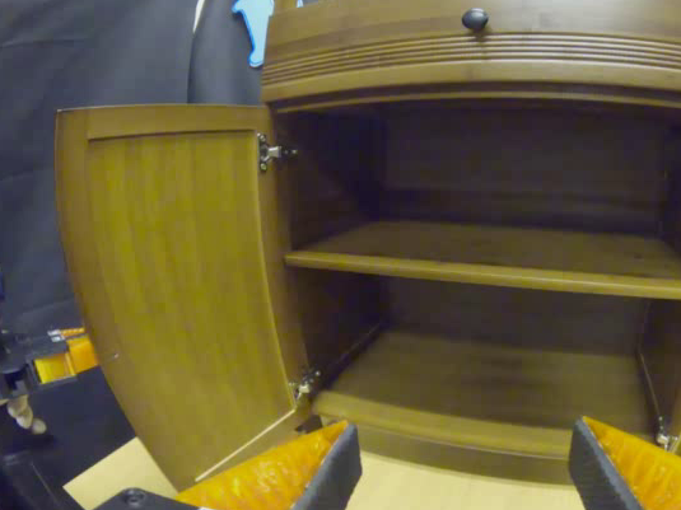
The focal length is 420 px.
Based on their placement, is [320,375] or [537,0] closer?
[537,0]

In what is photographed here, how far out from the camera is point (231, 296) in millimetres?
490

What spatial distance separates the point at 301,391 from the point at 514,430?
0.332 m

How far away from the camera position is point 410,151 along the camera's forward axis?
780 millimetres

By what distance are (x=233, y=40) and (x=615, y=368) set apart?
53.16 inches

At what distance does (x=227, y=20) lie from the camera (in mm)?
1006

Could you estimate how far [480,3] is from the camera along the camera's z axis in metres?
0.330

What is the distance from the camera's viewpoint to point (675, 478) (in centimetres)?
6.8

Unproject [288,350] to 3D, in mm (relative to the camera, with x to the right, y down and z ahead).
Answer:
(-83, 156, 587)

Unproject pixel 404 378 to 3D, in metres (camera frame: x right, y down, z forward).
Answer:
(0.106, 0.252, 0.697)

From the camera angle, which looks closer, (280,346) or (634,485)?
(634,485)

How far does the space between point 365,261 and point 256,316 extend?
172mm

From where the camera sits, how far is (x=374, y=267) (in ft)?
1.546

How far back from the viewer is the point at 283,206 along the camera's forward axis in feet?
1.795

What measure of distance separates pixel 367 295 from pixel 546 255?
43.3 cm

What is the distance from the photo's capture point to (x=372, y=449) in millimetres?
631

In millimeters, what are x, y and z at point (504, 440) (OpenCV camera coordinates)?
(213, 298, 479)

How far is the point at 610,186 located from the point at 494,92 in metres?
0.416

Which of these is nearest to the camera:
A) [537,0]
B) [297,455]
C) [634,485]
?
[634,485]

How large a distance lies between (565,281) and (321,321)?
0.412 m

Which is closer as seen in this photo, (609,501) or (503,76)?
(609,501)

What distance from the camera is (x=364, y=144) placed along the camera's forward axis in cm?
73.3

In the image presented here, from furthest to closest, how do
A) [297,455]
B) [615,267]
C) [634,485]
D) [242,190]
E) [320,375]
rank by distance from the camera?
[320,375] > [242,190] > [615,267] > [297,455] > [634,485]
